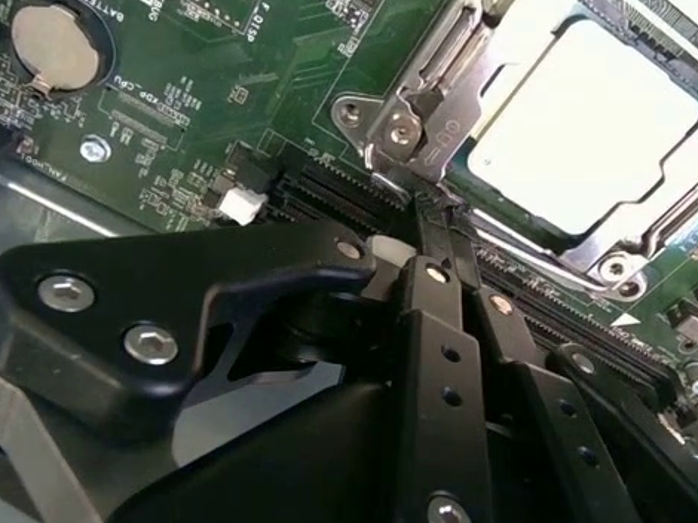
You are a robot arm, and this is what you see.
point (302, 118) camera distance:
149mm
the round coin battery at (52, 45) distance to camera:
141mm
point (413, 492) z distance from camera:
63mm
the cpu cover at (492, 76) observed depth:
130mm
